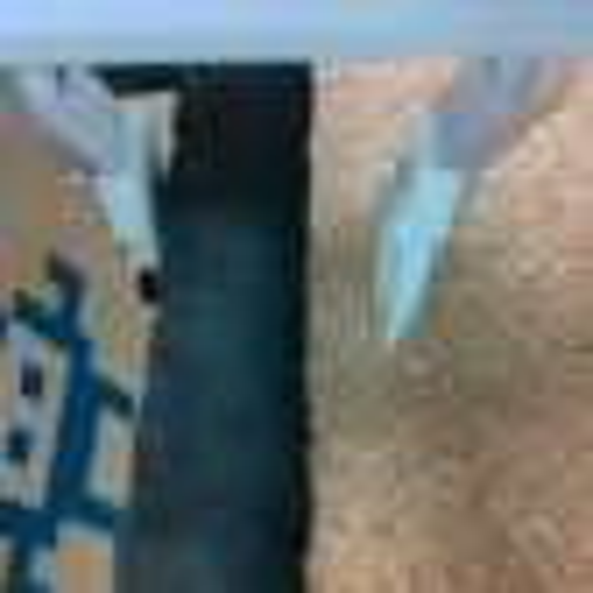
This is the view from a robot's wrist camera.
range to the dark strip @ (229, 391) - 5.2 inches
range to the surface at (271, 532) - 4.8 inches
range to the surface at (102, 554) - 8.4 inches
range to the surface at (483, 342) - 10.6 inches
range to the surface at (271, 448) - 5.1 inches
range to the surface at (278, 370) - 5.4 inches
